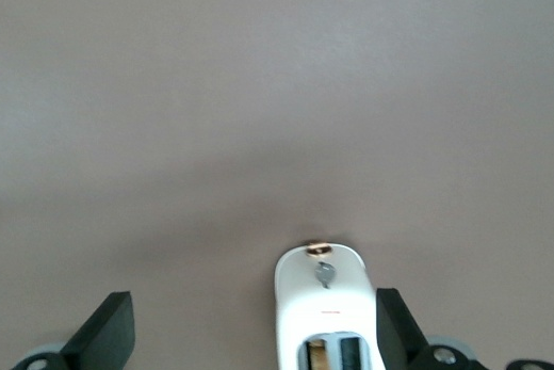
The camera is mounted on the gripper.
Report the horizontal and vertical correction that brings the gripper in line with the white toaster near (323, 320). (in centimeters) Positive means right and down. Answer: 6.0, 17.7
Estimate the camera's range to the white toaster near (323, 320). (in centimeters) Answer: 47.7
